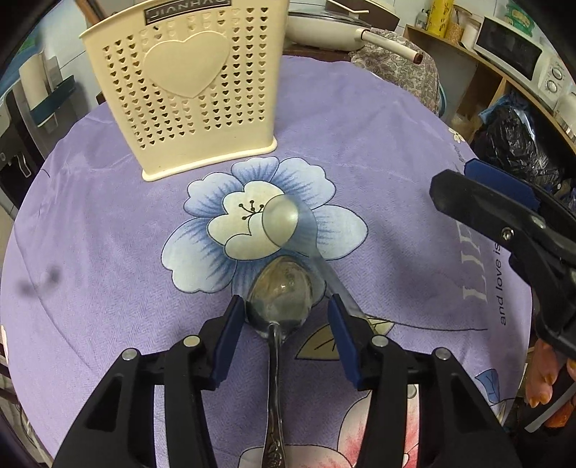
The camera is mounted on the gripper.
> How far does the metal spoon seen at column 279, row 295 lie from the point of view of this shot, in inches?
4.6
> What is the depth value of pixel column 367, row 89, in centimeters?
26.7
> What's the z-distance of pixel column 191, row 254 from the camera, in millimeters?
140
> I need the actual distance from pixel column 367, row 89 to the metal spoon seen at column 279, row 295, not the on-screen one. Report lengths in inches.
13.2
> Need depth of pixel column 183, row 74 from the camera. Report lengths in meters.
0.102
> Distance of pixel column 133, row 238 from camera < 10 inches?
yes
